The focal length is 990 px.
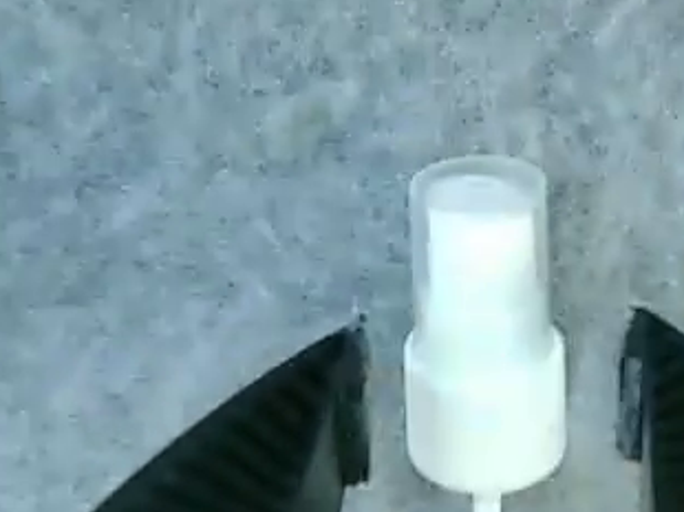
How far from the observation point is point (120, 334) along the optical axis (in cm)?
15.2

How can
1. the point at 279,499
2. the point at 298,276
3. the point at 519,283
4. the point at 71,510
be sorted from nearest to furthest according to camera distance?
the point at 279,499
the point at 519,283
the point at 298,276
the point at 71,510

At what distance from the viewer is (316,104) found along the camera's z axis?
0.430ft

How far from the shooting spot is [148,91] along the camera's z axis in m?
0.133

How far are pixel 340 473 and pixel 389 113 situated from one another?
0.152ft

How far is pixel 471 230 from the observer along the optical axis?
0.391 ft

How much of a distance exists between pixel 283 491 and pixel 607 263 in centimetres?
6.0

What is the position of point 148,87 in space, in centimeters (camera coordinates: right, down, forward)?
(-2.5, -2.2, 13.2)

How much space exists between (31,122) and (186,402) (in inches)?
1.90

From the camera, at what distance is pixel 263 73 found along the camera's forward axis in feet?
0.426

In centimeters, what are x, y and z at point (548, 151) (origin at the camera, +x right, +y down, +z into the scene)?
(2.8, -1.4, 13.1)

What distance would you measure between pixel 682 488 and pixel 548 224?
0.048 metres

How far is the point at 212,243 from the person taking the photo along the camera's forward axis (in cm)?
14.3

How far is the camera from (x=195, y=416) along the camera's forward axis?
0.158 meters

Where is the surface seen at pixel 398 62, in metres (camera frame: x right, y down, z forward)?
(0.007, -0.025, 0.127)

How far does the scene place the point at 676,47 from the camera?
122 millimetres

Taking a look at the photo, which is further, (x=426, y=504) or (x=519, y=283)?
(x=426, y=504)

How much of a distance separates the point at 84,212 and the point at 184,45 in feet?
0.096

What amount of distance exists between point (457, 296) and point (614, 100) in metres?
0.033

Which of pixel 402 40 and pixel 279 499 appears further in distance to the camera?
pixel 402 40

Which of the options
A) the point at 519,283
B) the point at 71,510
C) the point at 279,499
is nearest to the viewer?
the point at 279,499

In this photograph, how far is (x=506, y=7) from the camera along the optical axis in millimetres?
122

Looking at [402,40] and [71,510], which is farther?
[71,510]
